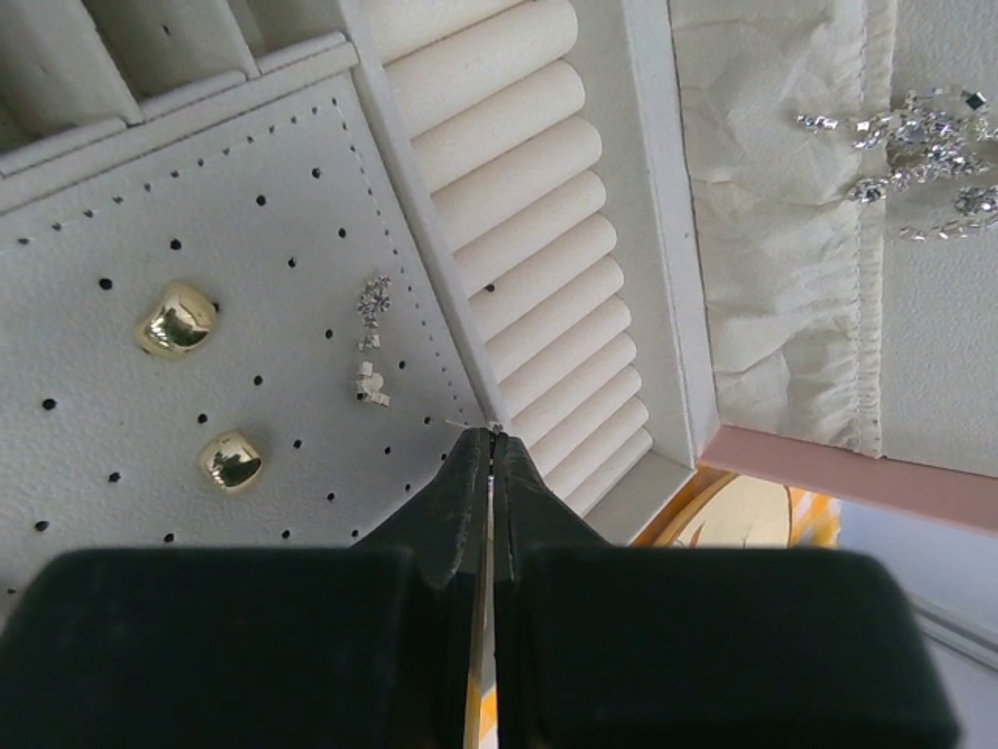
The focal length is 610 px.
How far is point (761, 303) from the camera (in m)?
0.18
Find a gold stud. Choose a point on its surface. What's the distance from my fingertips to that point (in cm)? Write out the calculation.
Where the fingertips would meet: pixel (489, 447), depth ~ 14.9 cm
Gold stud: pixel (178, 326), depth ~ 10.0 cm
Ahead = object depth - fingertip depth = 10.0 - 14.9 = -4.9 cm
Right of the fingertips ~ -5.0 cm
Down from the fingertips ~ -2.6 cm
Total distance = sqrt(ahead**2 + right**2 + down**2) = sqrt((-4.9)**2 + (-5.0)**2 + (-2.6)**2) = 7.5 cm
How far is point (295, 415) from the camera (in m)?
0.12
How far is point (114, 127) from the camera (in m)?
0.09
